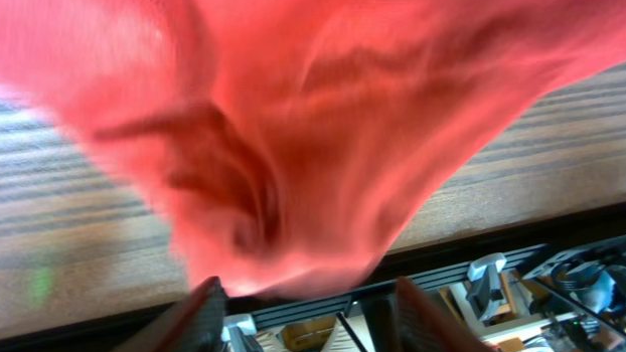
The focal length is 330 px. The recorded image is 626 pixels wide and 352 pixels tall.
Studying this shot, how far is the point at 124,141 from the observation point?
4.29 inches

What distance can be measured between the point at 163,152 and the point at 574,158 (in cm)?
22.4

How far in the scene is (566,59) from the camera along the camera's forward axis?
0.126m

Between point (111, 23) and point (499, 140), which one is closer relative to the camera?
point (111, 23)

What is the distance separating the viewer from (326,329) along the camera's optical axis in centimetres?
26.6

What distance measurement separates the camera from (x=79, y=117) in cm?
9.8

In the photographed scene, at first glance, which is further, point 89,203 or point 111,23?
point 89,203

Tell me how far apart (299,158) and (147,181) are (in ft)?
0.197

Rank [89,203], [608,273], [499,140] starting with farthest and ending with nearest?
[608,273]
[499,140]
[89,203]

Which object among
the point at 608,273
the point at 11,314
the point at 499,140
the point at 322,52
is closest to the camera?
the point at 322,52

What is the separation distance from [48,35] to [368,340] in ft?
0.868

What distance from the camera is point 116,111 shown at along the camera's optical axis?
99mm

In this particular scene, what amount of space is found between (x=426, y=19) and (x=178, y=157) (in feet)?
0.314

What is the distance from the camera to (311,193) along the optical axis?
153 millimetres

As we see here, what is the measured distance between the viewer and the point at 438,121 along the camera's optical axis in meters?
0.135

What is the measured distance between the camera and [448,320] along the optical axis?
0.067 m

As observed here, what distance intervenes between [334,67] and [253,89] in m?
0.027

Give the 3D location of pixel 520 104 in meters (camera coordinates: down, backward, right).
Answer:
(-0.031, -0.141, 0.090)

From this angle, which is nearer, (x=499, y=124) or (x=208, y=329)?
(x=208, y=329)

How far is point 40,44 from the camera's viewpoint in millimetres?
80

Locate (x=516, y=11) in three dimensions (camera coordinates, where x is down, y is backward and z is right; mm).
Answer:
(-53, -104, 65)

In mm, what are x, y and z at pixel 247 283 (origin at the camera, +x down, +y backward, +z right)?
(67, -203, -41)

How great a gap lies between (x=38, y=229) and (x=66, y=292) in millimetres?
70
